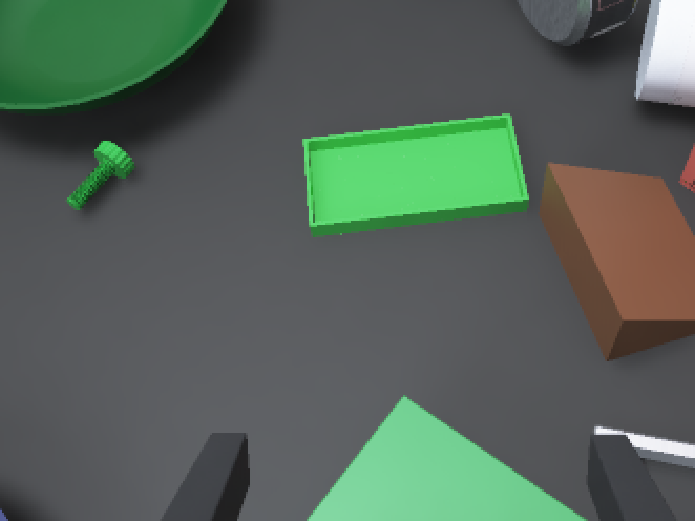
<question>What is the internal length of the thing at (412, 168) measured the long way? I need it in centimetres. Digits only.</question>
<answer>9.8</answer>
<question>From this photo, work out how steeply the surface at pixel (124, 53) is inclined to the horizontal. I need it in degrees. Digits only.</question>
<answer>0</answer>
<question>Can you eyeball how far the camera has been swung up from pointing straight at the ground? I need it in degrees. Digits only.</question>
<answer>30</answer>
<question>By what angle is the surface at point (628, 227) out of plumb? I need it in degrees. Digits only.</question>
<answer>57</answer>
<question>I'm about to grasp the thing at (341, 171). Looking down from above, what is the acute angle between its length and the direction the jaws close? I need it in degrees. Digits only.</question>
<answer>7</answer>
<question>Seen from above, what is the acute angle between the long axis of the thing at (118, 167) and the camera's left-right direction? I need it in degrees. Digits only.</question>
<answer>56</answer>
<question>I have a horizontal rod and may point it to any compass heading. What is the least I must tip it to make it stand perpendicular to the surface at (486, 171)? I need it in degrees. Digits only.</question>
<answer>90</answer>
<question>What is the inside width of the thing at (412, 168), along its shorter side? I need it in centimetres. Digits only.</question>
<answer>4.7</answer>
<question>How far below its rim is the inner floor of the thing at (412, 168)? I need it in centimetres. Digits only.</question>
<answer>0.8</answer>
